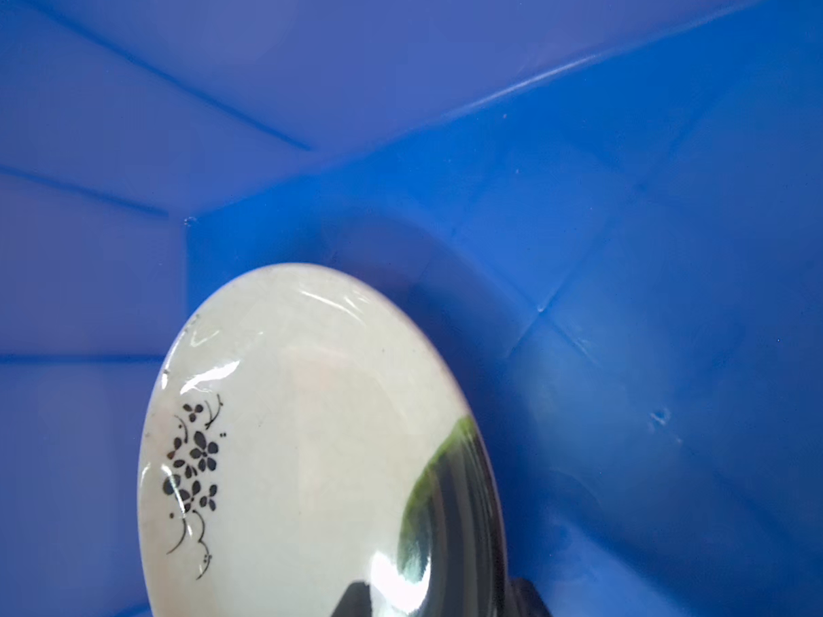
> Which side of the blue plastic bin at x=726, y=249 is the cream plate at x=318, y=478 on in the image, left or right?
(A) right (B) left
(B)
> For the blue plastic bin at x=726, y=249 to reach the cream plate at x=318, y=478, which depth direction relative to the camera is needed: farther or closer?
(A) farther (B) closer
(A)
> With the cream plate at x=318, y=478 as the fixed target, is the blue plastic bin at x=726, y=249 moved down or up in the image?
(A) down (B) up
(A)
